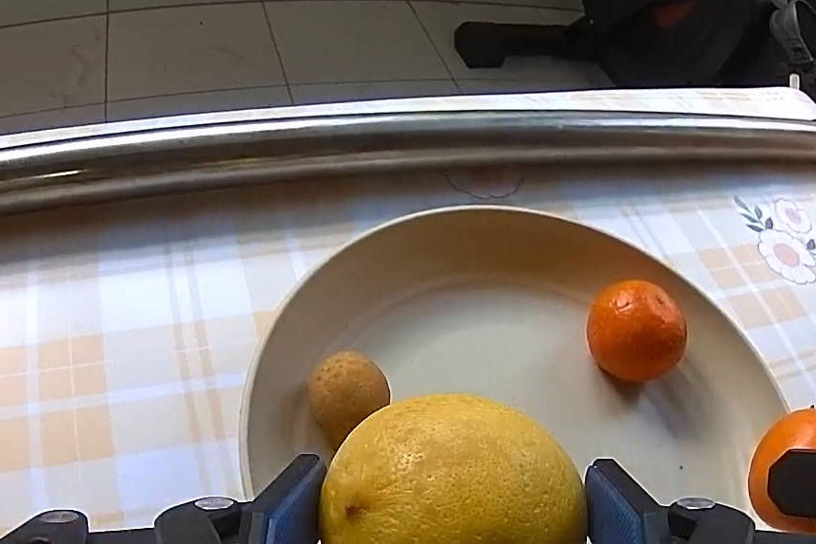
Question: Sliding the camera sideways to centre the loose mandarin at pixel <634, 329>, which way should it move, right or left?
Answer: right

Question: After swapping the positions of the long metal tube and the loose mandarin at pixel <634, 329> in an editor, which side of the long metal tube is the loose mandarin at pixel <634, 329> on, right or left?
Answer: left

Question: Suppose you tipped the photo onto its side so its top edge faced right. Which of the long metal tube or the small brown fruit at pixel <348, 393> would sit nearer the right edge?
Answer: the long metal tube

